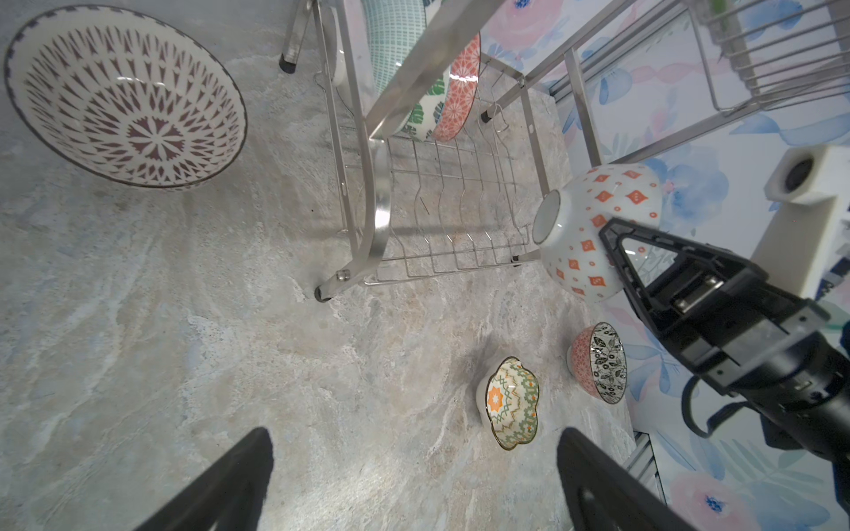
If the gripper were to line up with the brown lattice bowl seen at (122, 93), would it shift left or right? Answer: left
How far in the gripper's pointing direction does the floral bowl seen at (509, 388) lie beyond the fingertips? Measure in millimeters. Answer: 232 mm
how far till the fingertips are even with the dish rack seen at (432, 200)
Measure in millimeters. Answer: 333 mm
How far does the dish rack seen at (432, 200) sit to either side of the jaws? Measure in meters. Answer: right: 0.023 m
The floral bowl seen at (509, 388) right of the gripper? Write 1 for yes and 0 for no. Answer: 1
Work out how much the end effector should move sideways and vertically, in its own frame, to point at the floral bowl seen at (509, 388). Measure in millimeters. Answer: right: 126 mm; down: 225 mm
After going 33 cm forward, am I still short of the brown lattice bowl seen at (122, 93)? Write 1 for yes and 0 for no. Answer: 0
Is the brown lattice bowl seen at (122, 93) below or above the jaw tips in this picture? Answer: above
